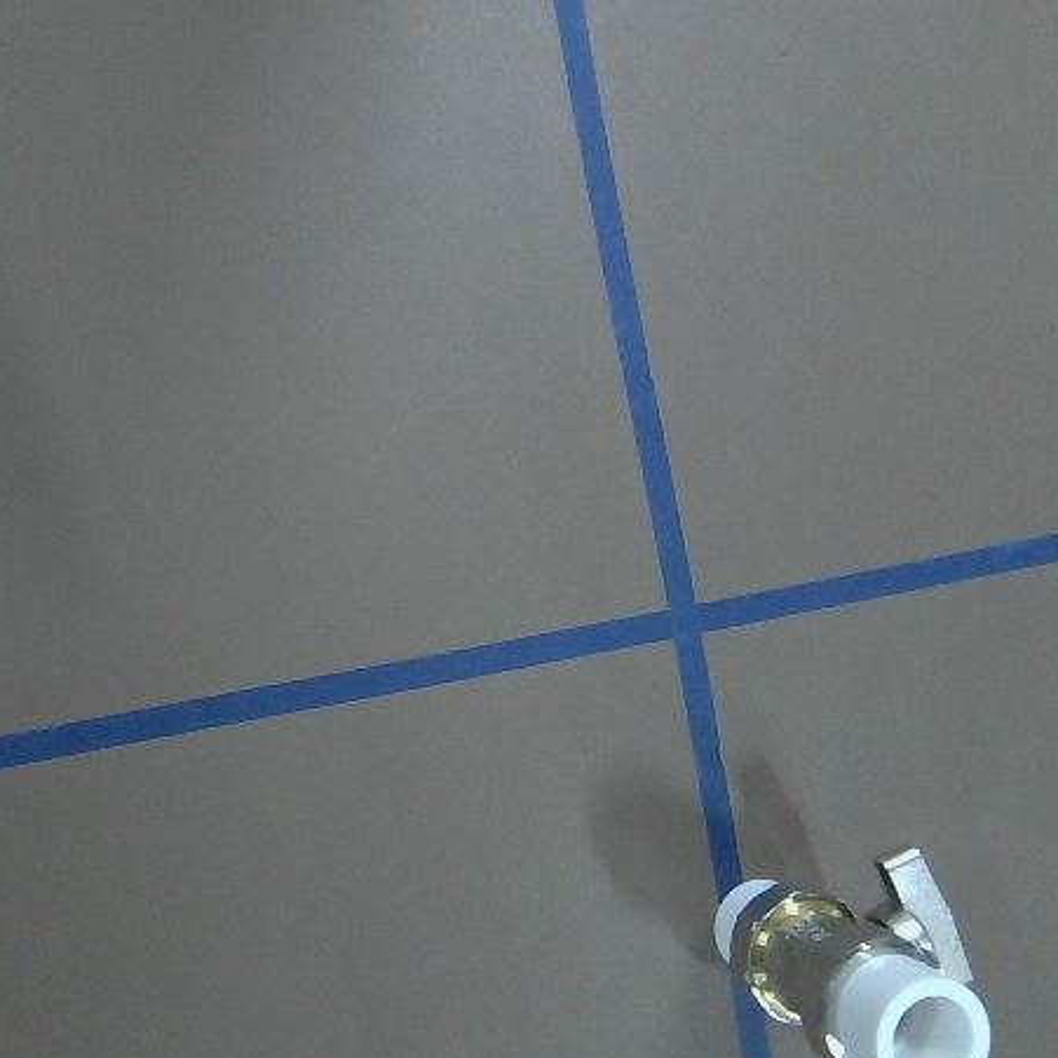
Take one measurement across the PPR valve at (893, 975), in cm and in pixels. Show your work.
Real size ≈ 6.0 cm
Edges: (772, 1018), (962, 951)
Size in pixels = √((962 - 772)² + (1018 - 951)²) = 201 px
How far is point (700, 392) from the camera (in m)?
0.372
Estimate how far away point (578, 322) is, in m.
0.366
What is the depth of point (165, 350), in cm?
34.6
